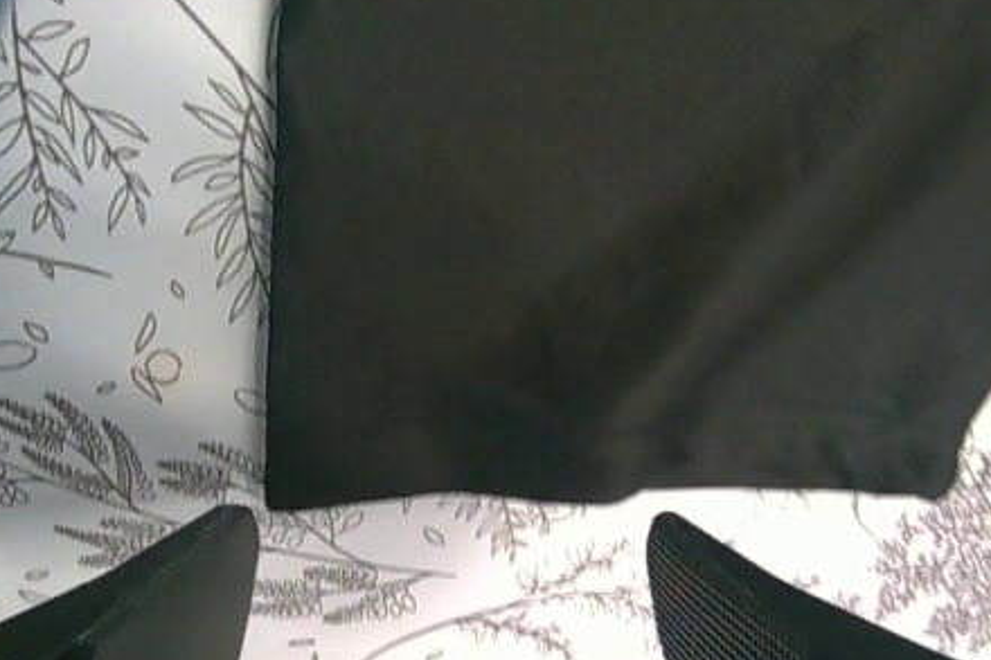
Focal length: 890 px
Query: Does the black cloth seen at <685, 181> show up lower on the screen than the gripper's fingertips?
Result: no
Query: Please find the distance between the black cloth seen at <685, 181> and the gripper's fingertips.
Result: 7.2cm
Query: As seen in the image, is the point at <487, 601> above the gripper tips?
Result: no
